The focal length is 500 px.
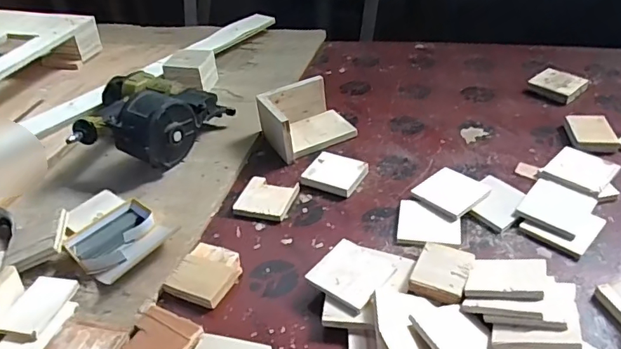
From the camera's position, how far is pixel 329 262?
26.20 inches

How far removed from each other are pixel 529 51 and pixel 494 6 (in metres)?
1.090

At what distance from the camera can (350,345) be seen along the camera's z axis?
0.591m

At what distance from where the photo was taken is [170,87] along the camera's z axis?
0.978 meters

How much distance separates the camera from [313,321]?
0.632 m

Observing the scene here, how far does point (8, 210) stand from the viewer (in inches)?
32.00

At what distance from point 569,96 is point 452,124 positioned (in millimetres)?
243

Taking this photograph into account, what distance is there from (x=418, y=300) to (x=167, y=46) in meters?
1.006

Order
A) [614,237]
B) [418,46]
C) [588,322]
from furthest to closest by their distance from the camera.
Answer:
[418,46] > [614,237] > [588,322]

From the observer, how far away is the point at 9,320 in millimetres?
635

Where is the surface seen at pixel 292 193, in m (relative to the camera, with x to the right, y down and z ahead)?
(-0.030, 0.031, 0.818)

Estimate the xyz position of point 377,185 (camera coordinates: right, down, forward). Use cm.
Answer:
(11.2, 1.9, 83.6)

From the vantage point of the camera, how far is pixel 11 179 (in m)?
0.883

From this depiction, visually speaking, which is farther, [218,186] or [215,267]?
[218,186]

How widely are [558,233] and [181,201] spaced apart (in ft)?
1.910

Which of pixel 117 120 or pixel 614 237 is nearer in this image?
pixel 614 237

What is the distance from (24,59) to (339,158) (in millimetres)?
745

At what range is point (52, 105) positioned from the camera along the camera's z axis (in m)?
1.057

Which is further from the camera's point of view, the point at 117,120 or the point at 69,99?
the point at 69,99

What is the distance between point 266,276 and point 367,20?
5.639 ft

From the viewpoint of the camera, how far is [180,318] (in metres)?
0.637

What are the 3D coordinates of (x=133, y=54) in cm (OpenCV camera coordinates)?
(-45.3, -30.5, 127.7)

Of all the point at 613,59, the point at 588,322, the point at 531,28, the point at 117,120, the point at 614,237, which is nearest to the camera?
the point at 588,322
